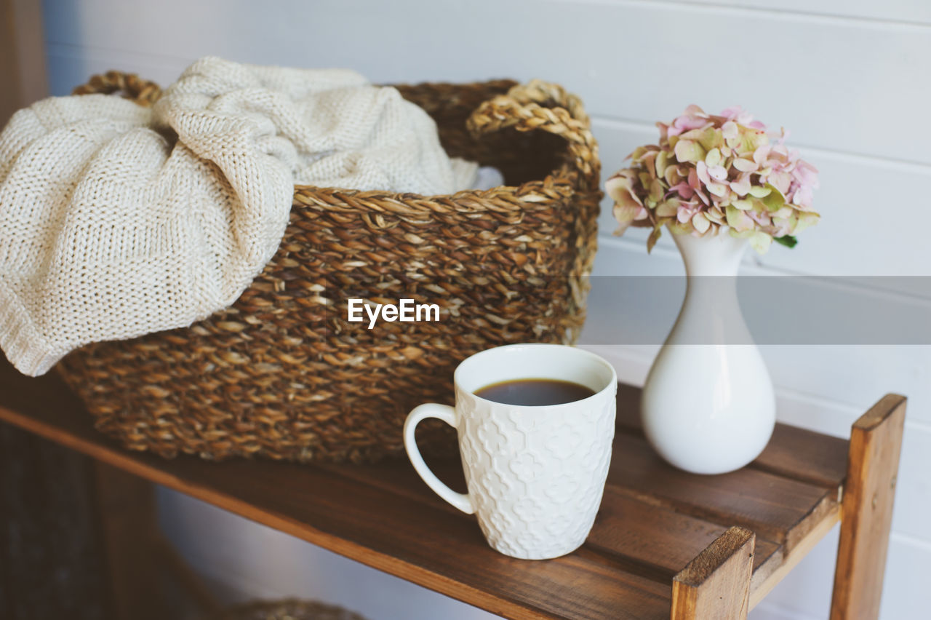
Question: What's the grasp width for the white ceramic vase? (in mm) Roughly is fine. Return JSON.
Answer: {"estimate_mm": 75}

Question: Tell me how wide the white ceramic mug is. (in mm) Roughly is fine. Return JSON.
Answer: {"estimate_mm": 123}

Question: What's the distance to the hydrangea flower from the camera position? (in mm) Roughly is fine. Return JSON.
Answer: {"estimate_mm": 748}

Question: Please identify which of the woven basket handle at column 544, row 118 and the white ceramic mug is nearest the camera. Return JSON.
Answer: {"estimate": "white ceramic mug"}

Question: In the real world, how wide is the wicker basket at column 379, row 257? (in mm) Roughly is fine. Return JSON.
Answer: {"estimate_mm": 354}

